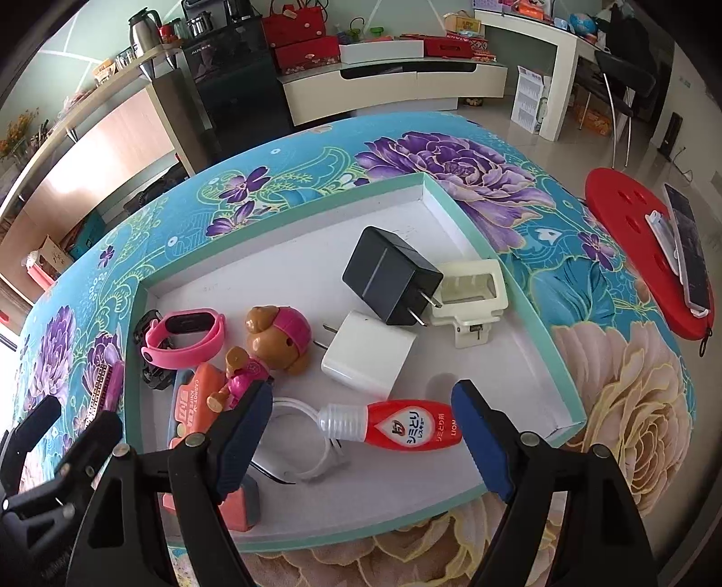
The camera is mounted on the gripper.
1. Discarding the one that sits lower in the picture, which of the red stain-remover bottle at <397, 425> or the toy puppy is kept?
the toy puppy
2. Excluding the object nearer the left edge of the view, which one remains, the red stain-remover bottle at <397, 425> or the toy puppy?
the red stain-remover bottle
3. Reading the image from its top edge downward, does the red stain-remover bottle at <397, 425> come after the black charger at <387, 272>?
yes
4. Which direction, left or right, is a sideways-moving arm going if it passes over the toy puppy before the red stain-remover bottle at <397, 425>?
right
